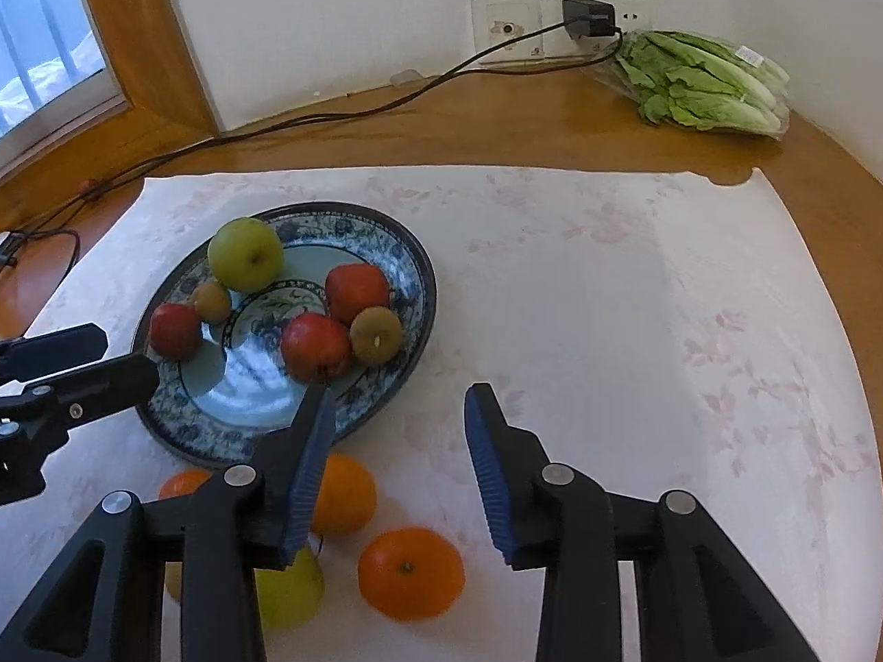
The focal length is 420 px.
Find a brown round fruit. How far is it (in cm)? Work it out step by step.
Location: (376, 332)
Edges: (371, 307), (382, 364)
Size in the image = sqrt((382 - 371)^2 + (364 - 307)^2) = 58 px
Real size: about 2.5 cm
Distance = focal length * real size / size in the image = 420 * 2.5 / 58 = 18.1 cm
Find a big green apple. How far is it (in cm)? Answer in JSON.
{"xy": [247, 249], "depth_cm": 21.6}
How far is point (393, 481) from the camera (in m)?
0.160
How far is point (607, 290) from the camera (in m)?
0.204
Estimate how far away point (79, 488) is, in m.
0.166
